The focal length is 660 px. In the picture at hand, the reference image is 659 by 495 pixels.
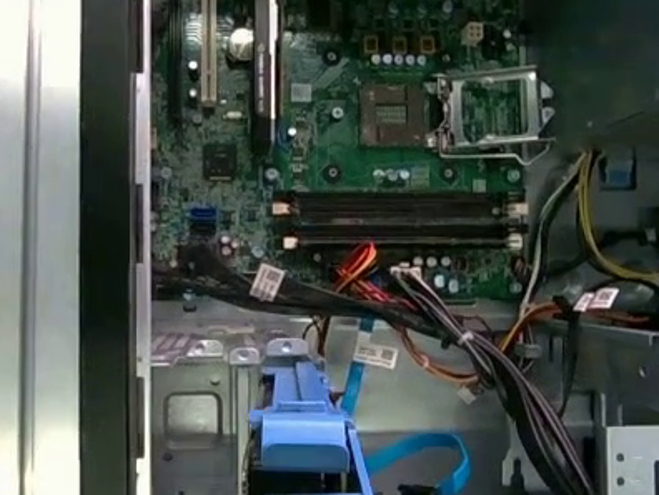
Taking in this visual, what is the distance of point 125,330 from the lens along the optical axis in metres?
0.248

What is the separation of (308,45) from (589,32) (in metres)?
0.163

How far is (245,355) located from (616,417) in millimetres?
193

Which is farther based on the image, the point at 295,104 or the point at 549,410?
the point at 295,104

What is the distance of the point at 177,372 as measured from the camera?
415 millimetres

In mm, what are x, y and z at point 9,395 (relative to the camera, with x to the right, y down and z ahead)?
(-204, 95, 401)

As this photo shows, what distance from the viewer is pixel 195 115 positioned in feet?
1.339

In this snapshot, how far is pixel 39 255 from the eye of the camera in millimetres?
408

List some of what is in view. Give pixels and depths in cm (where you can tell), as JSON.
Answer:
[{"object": "loose blue flat cable", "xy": [463, 469]}, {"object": "cage", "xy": [203, 412], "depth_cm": 41.6}]

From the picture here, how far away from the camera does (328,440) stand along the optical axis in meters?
0.126

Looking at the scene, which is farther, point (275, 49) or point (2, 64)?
point (2, 64)

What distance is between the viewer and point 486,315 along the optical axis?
44.2 cm

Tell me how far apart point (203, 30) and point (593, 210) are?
0.923 feet

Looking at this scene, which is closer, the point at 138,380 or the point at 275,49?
the point at 138,380

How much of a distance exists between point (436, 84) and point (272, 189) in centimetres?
12.6

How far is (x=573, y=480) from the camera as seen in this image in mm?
324

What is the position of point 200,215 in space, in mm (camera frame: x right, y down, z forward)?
(-80, -20, 404)

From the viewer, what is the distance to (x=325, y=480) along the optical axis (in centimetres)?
12.8
